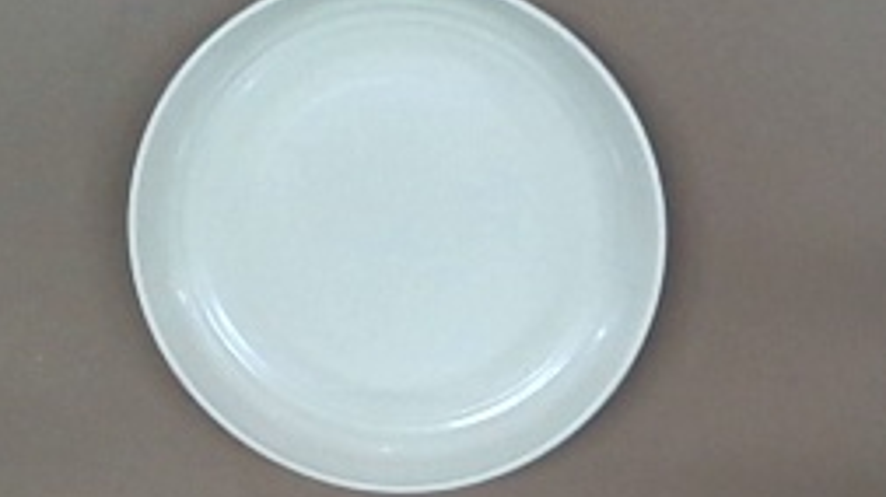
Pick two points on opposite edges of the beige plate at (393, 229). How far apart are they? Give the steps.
Actual span ≈ 20.1 cm
Edge pixels: (127, 231), (667, 231)
Span in the image = 667 − 127 = 540 px
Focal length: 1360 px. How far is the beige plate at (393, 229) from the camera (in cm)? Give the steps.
Distance from the camera = focal length × actual span ÷ span in the image = 1360 × 20.1 ÷ 540 = 50.6 cm
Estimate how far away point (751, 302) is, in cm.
53.2
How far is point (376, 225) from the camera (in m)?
0.522
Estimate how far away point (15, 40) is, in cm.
50.7
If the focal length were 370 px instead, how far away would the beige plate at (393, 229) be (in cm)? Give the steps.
Distance from the camera = focal length × actual span ÷ span in the image = 370 × 20.1 ÷ 540 = 13.8 cm
